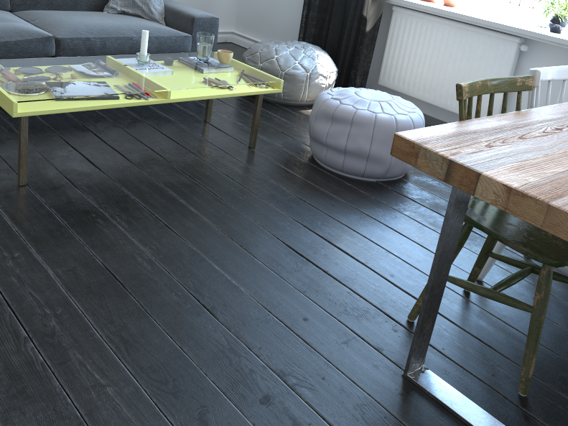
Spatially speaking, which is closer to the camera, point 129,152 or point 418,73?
point 129,152

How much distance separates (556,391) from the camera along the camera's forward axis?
78.9 inches

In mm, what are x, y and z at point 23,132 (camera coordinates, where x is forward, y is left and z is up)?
(2497, 1053, 321)

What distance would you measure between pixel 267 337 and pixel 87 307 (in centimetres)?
56

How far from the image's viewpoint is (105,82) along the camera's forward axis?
10763 millimetres

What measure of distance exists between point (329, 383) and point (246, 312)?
0.37 metres

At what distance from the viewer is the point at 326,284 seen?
2.32m

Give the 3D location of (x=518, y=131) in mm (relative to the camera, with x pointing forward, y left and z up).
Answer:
(1863, -687, 238)

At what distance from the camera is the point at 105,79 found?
10.8 metres

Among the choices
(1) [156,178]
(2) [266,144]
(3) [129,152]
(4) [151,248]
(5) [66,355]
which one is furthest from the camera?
(2) [266,144]

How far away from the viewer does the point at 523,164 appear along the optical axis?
63.1 inches

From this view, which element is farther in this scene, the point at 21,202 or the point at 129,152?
the point at 129,152

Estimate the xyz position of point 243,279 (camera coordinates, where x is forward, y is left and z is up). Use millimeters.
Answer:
(2259, 142, -230)

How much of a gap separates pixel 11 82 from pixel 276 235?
9360 mm

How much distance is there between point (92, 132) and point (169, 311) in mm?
1566

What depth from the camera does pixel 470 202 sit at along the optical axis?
2041 mm

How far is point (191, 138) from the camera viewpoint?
341 centimetres

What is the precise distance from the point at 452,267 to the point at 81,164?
1.69m

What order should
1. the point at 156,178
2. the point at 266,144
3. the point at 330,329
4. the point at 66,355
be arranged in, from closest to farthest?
the point at 66,355 < the point at 330,329 < the point at 156,178 < the point at 266,144

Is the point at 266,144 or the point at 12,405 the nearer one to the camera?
the point at 12,405

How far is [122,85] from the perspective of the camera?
10794 mm

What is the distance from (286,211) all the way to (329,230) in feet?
0.71

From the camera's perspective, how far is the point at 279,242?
2.54 m
